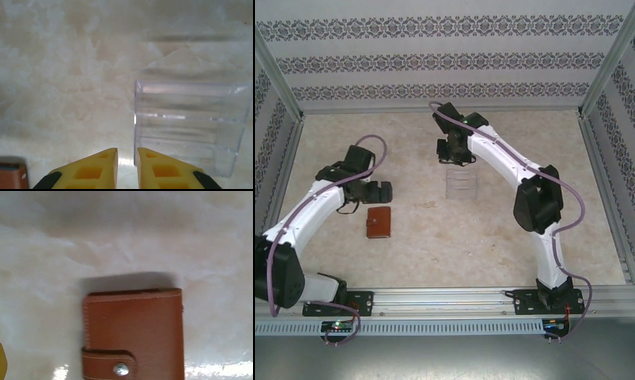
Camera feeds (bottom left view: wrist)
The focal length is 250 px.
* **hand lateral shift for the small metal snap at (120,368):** left: 7 mm
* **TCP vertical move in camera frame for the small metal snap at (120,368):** down
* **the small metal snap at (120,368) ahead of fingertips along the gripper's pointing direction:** 58 mm
